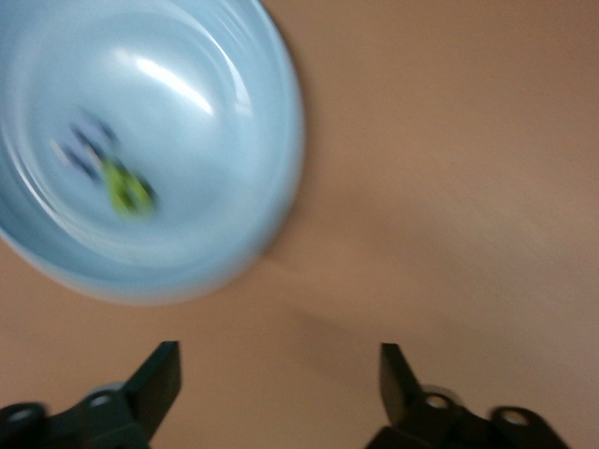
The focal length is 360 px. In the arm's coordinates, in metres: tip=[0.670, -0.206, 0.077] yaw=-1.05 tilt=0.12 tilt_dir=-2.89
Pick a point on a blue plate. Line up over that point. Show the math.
Blue plate: at (233, 140)
Going straight down, the gripper lands at: (291, 295)
Gap right in the picture ≈ -0.030 m
Gap up in the picture ≈ 0.102 m
Picture right, in the arm's axes = (cos(yaw), sin(yaw)) = (cos(-1.05), sin(-1.05)) = (0.498, -0.867)
Picture up, in the arm's axes = (-sin(yaw), cos(yaw)) = (0.867, 0.498)
Move = gap right × picture right + gap up × picture up = -0.030 × (0.498, -0.867) + 0.102 × (0.867, 0.498) = (0.073, 0.077) m
Goal = tip + move = (0.670, -0.206) + (0.073, 0.077) = (0.743, -0.129) m
Distance to move = √(0.073² + 0.077²) = 0.106 m
Lined up to begin with (within 0.02 m)? 0.106 ≥ 0.02, so no
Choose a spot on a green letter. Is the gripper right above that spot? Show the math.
Green letter: at (128, 193)
Going straight down, the gripper lands at: (291, 295)
Gap right in the picture ≈ -0.099 m
Gap up in the picture ≈ 0.072 m
Picture right, in the arm's axes = (cos(yaw), sin(yaw)) = (cos(-1.05), sin(-1.05)) = (0.498, -0.867)
Picture up, in the arm's axes = (-sin(yaw), cos(yaw)) = (0.867, 0.498)
Move = gap right × picture right + gap up × picture up = -0.099 × (0.498, -0.867) + 0.072 × (0.867, 0.498) = (0.013, 0.122) m
Goal = tip + move = (0.670, -0.206) + (0.013, 0.122) = (0.683, -0.084) m
Distance to move = √(0.013² + 0.122²) = 0.123 m
Lined up (within 0.02 m)? 0.123 ≥ 0.02, so no
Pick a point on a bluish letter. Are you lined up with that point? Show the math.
Bluish letter: at (85, 150)
Going straight down, the gripper lands at: (291, 295)
Gap right in the picture ≈ -0.123 m
Gap up in the picture ≈ 0.099 m
Picture right, in the arm's axes = (cos(yaw), sin(yaw)) = (cos(-1.05), sin(-1.05)) = (0.498, -0.867)
Picture up, in the arm's axes = (-sin(yaw), cos(yaw)) = (0.867, 0.498)
Move = gap right × picture right + gap up × picture up = -0.123 × (0.498, -0.867) + 0.099 × (0.867, 0.498) = (0.025, 0.156) m
Goal = tip + move = (0.670, -0.206) + (0.025, 0.156) = (0.695, -0.050) m
Distance to move = √(0.025² + 0.156²) = 0.158 m
Lined up (within 0.02 m)? 0.158 ≥ 0.02, so no
